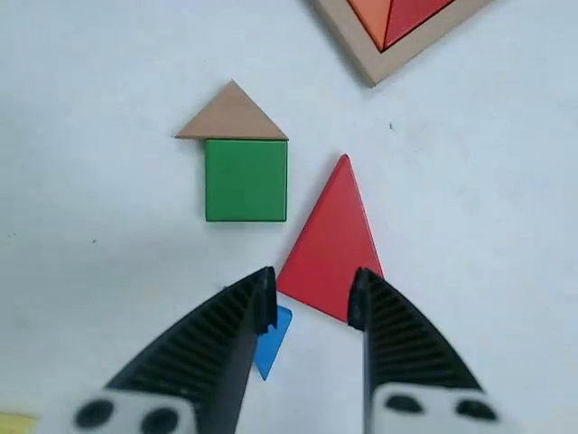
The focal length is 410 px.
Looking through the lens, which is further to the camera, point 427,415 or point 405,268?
point 405,268

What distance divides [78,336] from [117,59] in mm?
123

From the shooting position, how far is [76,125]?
0.174 meters

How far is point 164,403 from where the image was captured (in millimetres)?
74

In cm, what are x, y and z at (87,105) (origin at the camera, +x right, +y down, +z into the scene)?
(-9.0, -4.8, 17.4)

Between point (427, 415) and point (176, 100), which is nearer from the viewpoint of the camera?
point (427, 415)

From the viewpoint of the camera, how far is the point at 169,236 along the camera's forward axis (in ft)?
0.603

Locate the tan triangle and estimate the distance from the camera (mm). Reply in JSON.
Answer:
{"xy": [233, 117], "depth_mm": 174}

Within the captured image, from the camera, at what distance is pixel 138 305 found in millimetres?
186

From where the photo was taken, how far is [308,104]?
7.21 inches

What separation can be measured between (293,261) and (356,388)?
74mm

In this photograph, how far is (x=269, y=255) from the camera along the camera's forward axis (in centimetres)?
18.9

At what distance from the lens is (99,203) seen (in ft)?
0.587

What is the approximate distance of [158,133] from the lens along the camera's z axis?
17.8 centimetres

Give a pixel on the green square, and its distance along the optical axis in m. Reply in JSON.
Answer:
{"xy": [246, 179], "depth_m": 0.177}

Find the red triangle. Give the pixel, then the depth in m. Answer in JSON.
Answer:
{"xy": [330, 245], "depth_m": 0.185}

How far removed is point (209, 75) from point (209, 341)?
124mm

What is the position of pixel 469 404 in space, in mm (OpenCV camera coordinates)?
(31, 35, 76)

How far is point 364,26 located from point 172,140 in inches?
3.77
